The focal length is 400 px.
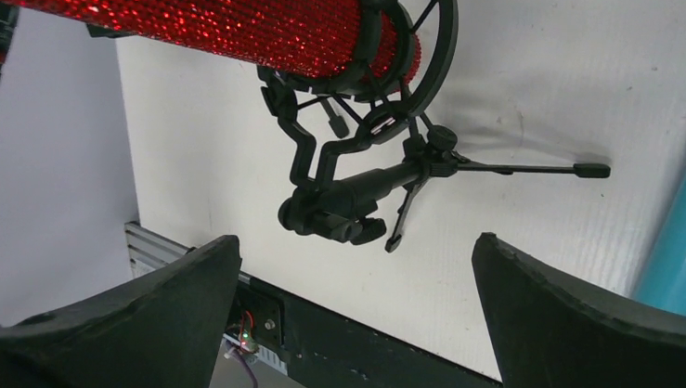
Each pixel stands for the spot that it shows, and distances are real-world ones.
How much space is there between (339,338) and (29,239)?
53.1cm

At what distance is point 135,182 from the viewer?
2.270ft

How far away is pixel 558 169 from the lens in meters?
0.282

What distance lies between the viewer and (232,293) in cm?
14.3

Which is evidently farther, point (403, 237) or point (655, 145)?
point (403, 237)

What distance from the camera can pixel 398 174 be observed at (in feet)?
0.836

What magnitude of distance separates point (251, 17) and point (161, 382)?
97 millimetres

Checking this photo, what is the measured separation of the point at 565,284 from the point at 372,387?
418 millimetres

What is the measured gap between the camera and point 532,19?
27.7cm

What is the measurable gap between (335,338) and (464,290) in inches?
7.41

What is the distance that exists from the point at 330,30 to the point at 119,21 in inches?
2.72

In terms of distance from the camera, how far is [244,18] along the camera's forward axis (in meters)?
0.113

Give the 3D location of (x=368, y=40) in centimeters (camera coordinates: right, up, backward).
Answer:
(1.0, 5.8, -15.2)

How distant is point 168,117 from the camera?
1.927 ft

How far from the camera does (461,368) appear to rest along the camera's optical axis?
38.0 centimetres

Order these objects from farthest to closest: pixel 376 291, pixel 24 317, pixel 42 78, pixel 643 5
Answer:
pixel 24 317 > pixel 42 78 > pixel 376 291 > pixel 643 5

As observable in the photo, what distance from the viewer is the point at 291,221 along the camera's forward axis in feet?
0.603

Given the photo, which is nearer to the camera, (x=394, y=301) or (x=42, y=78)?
(x=394, y=301)

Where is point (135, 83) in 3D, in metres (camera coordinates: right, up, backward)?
(-0.316, 0.169, -0.622)

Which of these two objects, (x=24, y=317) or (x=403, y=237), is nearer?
(x=403, y=237)

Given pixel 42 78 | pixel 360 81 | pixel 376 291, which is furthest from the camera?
pixel 42 78

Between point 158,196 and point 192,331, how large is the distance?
0.608m

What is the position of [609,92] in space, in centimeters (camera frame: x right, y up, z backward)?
(17.9, 6.8, -25.9)
